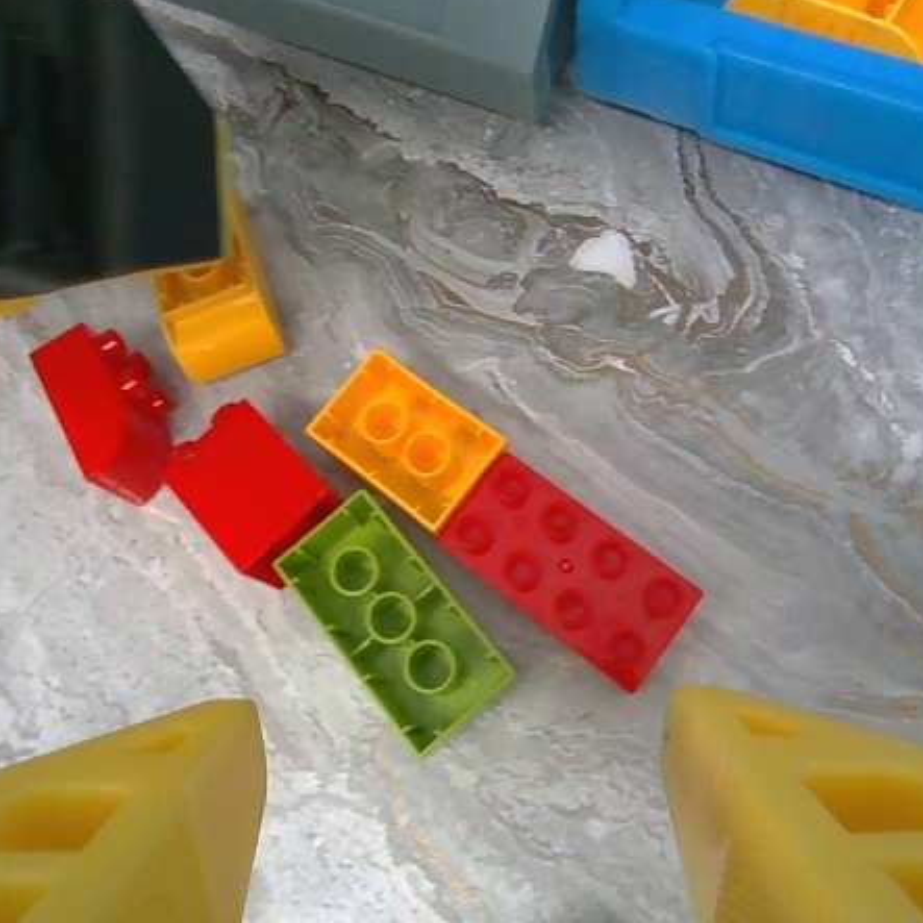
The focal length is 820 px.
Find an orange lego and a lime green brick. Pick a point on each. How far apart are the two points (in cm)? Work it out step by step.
Orange lego: at (392, 428), depth ≈ 22.7 cm
Lime green brick: at (419, 653), depth ≈ 20.8 cm
Difference in the image plane ≈ 5.8 cm
Depth difference = 22.7 - 20.8 = 1.9 cm
Distance = sqrt(difference in the image plane^2 + depth difference^2) = sqrt(5.8^2 + 1.9^2) = 6.1 cm
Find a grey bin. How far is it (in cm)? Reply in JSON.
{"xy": [471, 26], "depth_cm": 23.2}
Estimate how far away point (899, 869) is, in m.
0.057
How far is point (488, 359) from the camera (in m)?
0.253
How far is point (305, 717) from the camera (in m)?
0.224
